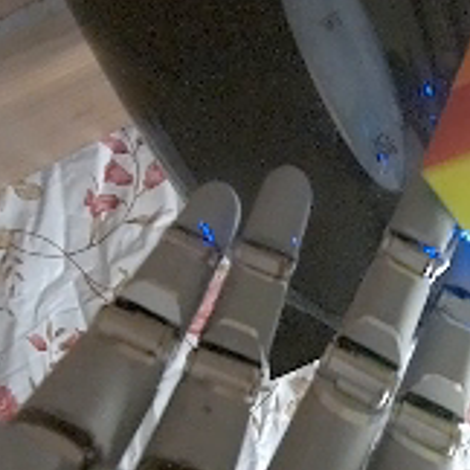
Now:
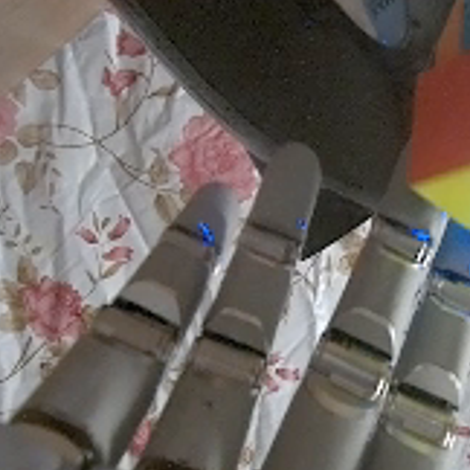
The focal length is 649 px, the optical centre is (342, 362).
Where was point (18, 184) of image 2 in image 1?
out of view
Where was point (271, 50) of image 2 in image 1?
hidden
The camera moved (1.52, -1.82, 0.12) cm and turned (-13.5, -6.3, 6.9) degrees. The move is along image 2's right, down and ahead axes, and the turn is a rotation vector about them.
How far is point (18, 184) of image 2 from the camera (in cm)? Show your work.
In image 1: out of view, so can't triangulate
Depth by eye ~ 55.3 cm
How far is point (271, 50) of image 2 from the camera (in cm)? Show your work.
In image 1: hidden, so can't triangulate
Depth by eye ~ 21.7 cm
